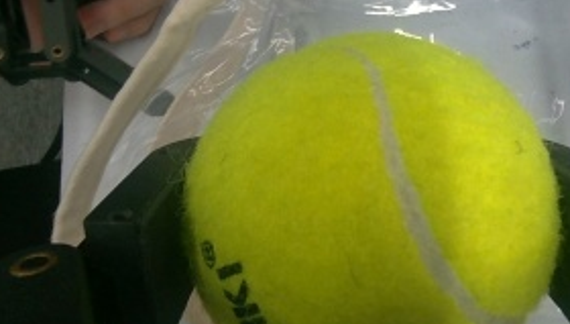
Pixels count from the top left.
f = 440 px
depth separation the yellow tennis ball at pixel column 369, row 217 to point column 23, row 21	14.1 centimeters
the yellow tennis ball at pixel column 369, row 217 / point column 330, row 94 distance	2.2 centimeters
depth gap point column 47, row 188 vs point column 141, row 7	15.5 centimeters
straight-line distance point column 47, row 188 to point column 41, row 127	74.0 centimeters
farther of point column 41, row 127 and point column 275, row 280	Point column 41, row 127
